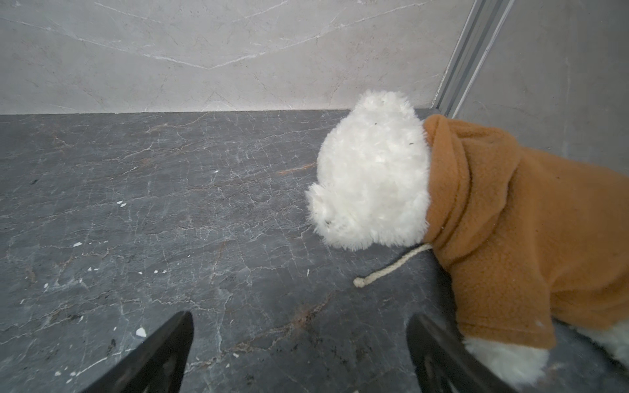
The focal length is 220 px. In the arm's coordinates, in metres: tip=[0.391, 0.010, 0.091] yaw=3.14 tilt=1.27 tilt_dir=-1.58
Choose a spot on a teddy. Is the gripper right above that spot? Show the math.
Teddy: at (518, 215)
Spot straight below the gripper: (297, 366)
Offset right in the image ≈ 0.138 m
Offset up in the image ≈ 0.057 m
Image right, in the arm's axes = (cos(yaw), sin(yaw)) = (cos(3.14), sin(3.14)) = (-1.000, 0.002)
Image up, in the arm's axes = (-sin(yaw), cos(yaw)) = (-0.002, -1.000)
Move = offset right × image right + offset up × image up = 0.138 × (-1.000, 0.002) + 0.057 × (-0.002, -1.000) = (-0.138, -0.057) m
New position = tip + move = (0.391, 0.010) + (-0.138, -0.057) = (0.253, -0.047) m
Length of the move = √((-0.138)² + (-0.057)²) = 0.149 m
Lined up (within 0.02 m)? 0.149 ≥ 0.02, so no
